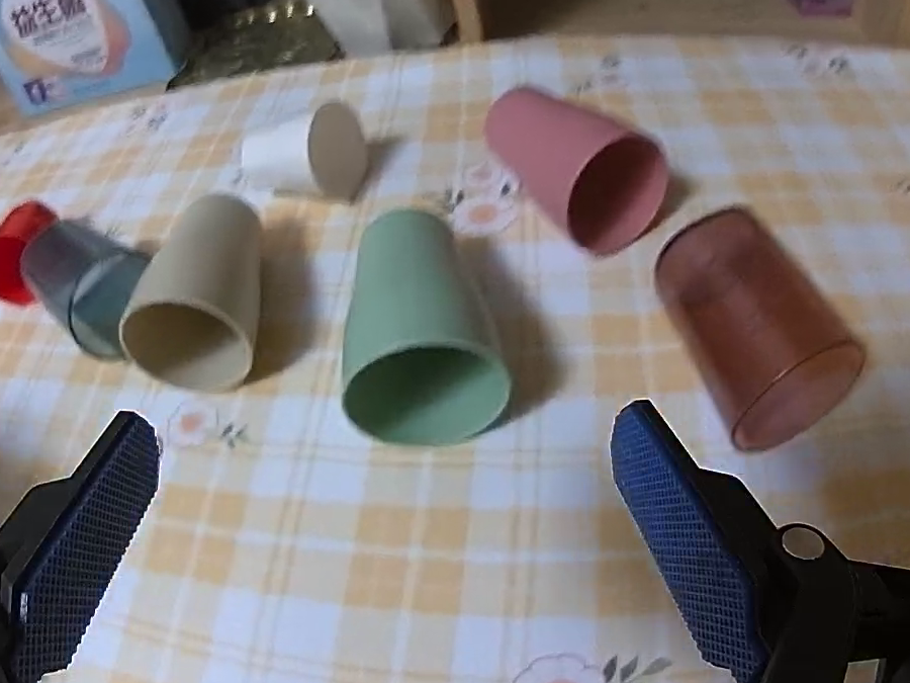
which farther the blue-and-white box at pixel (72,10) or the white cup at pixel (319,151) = the blue-and-white box
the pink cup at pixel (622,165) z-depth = 34.1 cm
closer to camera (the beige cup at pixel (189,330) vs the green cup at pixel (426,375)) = the green cup
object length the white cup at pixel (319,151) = 8.3 cm
